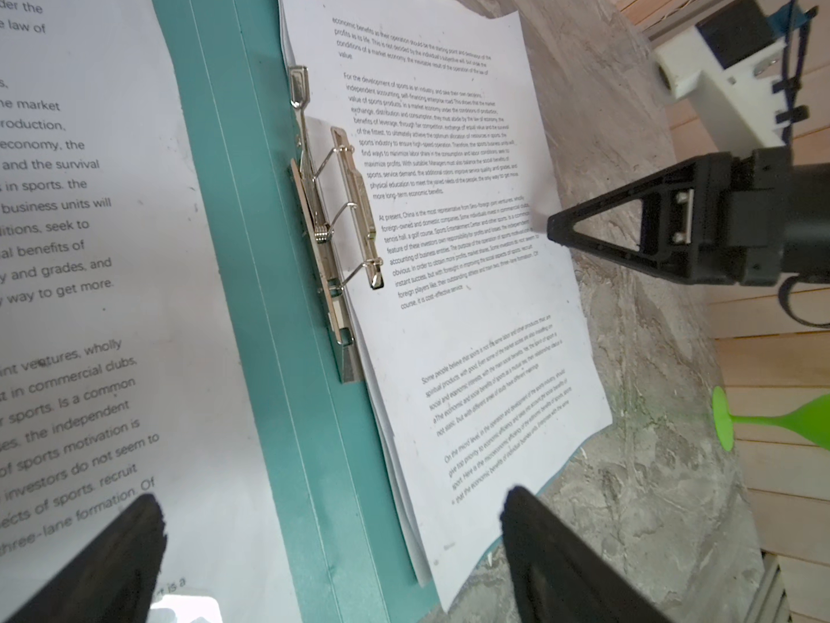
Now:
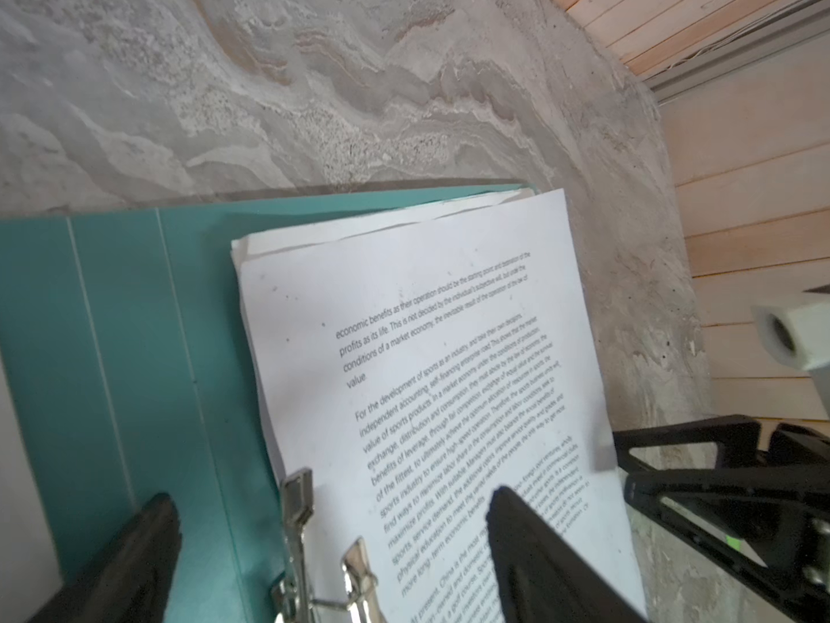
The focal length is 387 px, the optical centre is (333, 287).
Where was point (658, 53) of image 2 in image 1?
[650, 1]
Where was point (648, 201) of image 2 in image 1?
[635, 118]
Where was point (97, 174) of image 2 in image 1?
out of view
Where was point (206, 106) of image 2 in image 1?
out of view
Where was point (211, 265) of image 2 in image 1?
out of view
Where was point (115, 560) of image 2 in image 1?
on the gripper
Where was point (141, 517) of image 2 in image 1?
on the gripper
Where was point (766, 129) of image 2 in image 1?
hidden
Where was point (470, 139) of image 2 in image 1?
out of view
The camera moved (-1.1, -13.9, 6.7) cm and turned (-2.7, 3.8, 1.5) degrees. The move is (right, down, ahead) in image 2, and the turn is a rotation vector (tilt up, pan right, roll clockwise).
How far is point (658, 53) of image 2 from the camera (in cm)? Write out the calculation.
Match in image 1: (650, 1)
Lens distortion: small, but non-square pixels can throw off triangulation
Depth by eye ~ 49.7 cm
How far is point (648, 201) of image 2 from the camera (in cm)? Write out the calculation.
Match in image 1: (635, 118)
Lens distortion: small, but non-square pixels can throw off triangulation
Depth by eye ~ 42.7 cm
